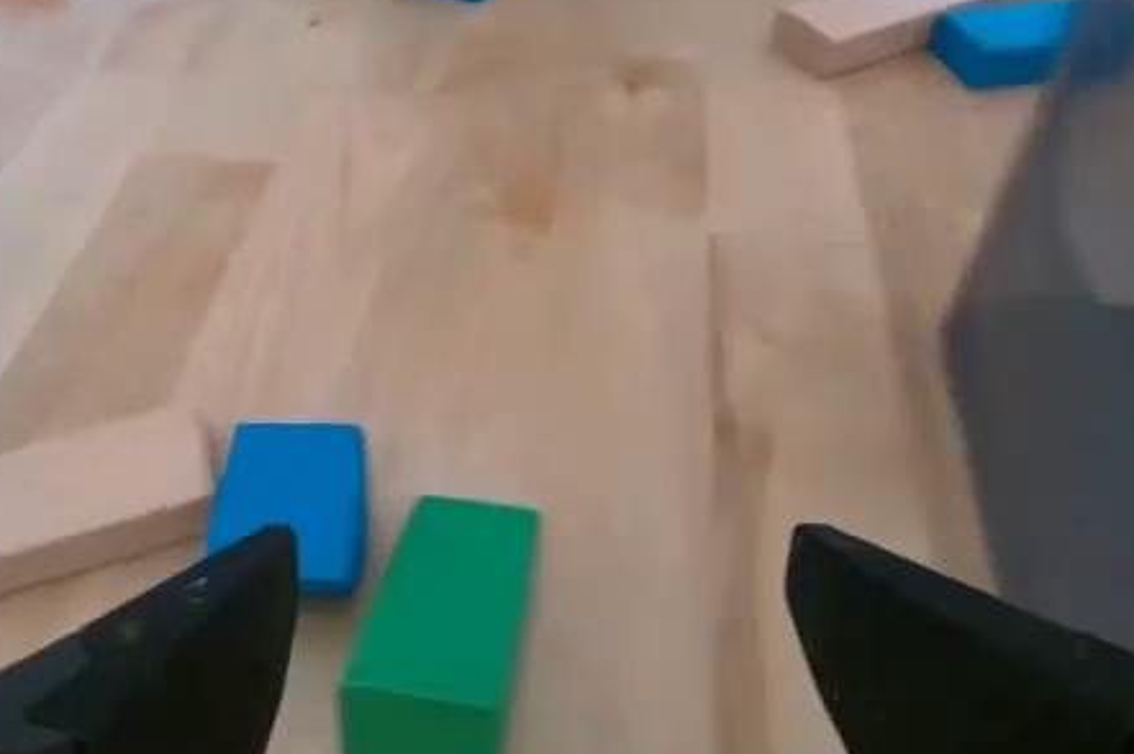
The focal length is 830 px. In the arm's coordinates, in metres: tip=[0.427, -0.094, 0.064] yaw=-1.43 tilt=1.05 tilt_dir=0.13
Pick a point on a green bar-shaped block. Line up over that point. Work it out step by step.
Green bar-shaped block: at (442, 642)
Spot straight below the gripper: (518, 714)
Gap right in the image ≈ -0.013 m
Gap up in the image ≈ 0.012 m
Image right, in the arm's axes = (cos(yaw), sin(yaw)) = (cos(-1.43), sin(-1.43)) = (0.140, -0.990)
Image up, in the arm's axes = (-sin(yaw), cos(yaw)) = (0.990, 0.140)
Move = gap right · image right + gap up · image up = -0.013 · (0.140, -0.990) + 0.012 · (0.990, 0.140) = (0.010, 0.015) m
New position = tip + move = (0.427, -0.094) + (0.010, 0.015) = (0.437, -0.079) m
Distance to move = √(0.010² + 0.015²) = 0.018 m
Lined up before moving (within 0.02 m)? 0.018 < 0.02, so yes
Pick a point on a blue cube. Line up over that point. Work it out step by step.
Blue cube: at (286, 498)
Spot straight below the gripper: (518, 714)
Gap right in the image ≈ -0.046 m
Gap up in the image ≈ 0.044 m
Image right, in the arm's axes = (cos(yaw), sin(yaw)) = (cos(-1.43), sin(-1.43)) = (0.140, -0.990)
Image up, in the arm's axes = (-sin(yaw), cos(yaw)) = (0.990, 0.140)
Move = gap right · image right + gap up · image up = -0.046 · (0.140, -0.990) + 0.044 · (0.990, 0.140) = (0.037, 0.052) m
New position = tip + move = (0.427, -0.094) + (0.037, 0.052) = (0.464, -0.042) m
Distance to move = √(0.037² + 0.052²) = 0.064 m
Lined up before moving (within 0.02 m)? 0.064 ≥ 0.02, so no
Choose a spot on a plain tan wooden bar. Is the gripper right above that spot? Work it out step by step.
Plain tan wooden bar: at (65, 503)
Spot straight below the gripper: (518, 714)
Gap right in the image ≈ -0.096 m
Gap up in the image ≈ 0.049 m
Image right, in the arm's axes = (cos(yaw), sin(yaw)) = (cos(-1.43), sin(-1.43)) = (0.140, -0.990)
Image up, in the arm's axes = (-sin(yaw), cos(yaw)) = (0.990, 0.140)
Move = gap right · image right + gap up · image up = -0.096 · (0.140, -0.990) + 0.049 · (0.990, 0.140) = (0.035, 0.102) m
New position = tip + move = (0.427, -0.094) + (0.035, 0.102) = (0.462, 0.008) m
Distance to move = √(0.035² + 0.102²) = 0.108 m
Lined up (within 0.02 m)? 0.108 ≥ 0.02, so no
